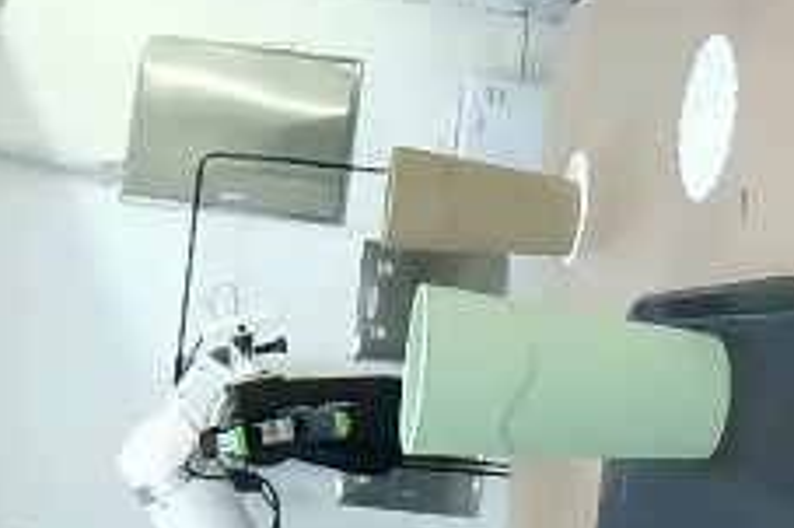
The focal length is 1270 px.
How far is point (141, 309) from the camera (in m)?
4.334
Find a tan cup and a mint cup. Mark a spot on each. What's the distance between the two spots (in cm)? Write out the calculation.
Tan cup: at (466, 208), depth ≈ 101.1 cm
Mint cup: at (512, 382), depth ≈ 60.2 cm
Difference across the image ≈ 12.9 cm
Depth difference = 101.1 − 60.2 = 40.9 cm
Total distance = √(difference across the image² + depth difference²) = √(12.9² + 40.9²) = 42.9 cm
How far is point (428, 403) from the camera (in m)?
0.597
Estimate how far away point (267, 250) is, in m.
4.353
